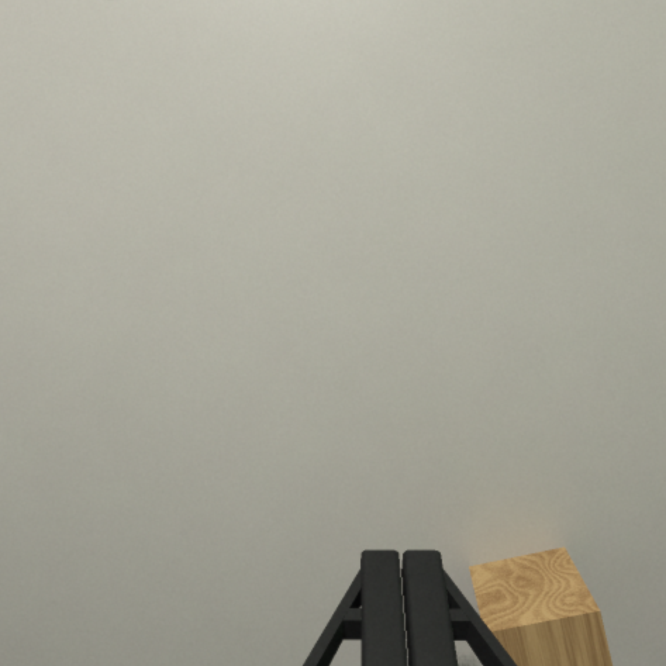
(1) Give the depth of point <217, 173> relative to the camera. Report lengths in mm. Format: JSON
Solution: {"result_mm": 155}
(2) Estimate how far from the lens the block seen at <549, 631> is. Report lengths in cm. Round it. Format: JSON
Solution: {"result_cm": 14}
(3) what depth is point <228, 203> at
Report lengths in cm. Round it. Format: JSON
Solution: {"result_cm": 16}
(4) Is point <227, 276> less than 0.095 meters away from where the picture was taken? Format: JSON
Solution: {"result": false}
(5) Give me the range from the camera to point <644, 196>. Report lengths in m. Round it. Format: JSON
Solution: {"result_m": 0.14}
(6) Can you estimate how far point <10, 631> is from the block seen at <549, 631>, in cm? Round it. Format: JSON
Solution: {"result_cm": 17}
